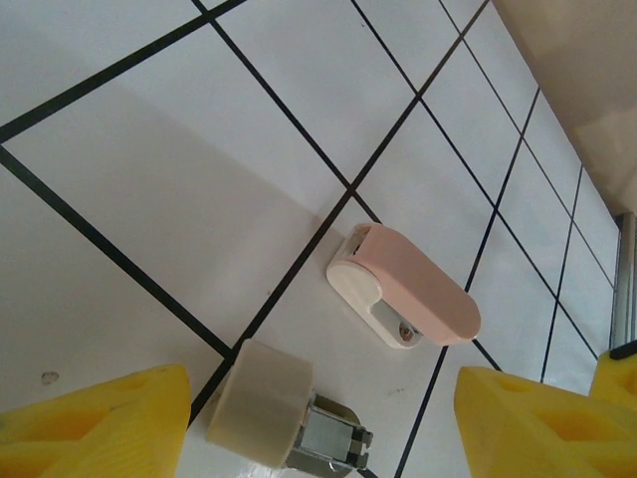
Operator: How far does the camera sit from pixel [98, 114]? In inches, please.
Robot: 5 inches.
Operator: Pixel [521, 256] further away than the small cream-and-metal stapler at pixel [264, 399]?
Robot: Yes.
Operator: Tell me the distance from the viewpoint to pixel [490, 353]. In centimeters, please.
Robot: 24 centimeters.
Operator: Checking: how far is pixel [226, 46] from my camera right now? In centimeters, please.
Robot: 17 centimeters.
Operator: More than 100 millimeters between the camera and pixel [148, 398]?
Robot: No.
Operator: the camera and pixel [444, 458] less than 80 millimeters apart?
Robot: No.
